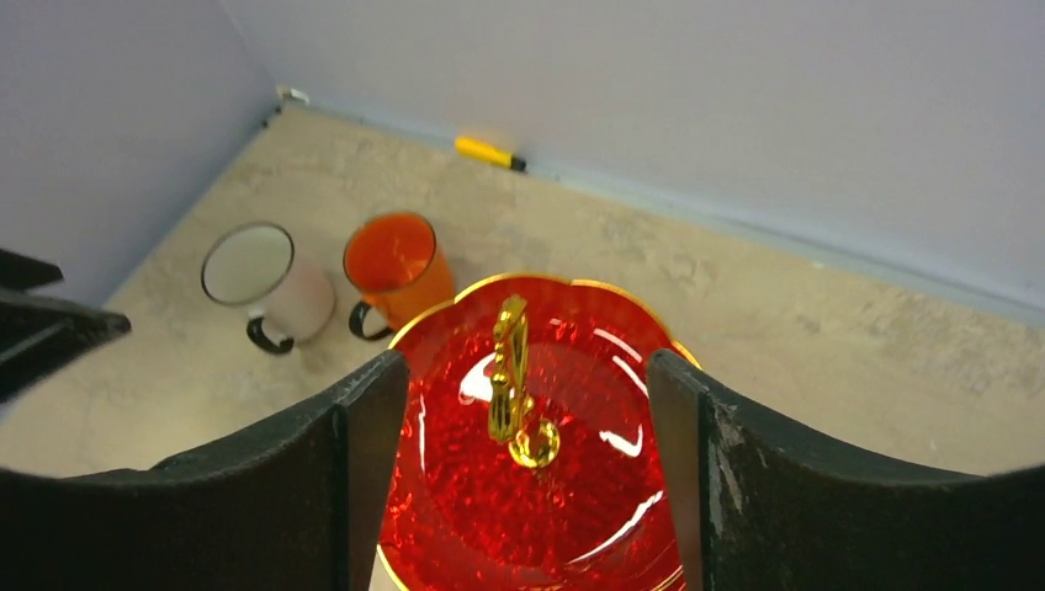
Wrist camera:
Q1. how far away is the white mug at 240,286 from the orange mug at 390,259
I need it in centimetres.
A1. 14.6 cm.

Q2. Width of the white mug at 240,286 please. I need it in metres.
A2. 0.069 m.

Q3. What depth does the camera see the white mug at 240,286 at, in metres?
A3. 0.520 m.

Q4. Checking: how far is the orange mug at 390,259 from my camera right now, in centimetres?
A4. 53.5 cm.

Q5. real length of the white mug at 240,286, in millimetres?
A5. 123 mm.

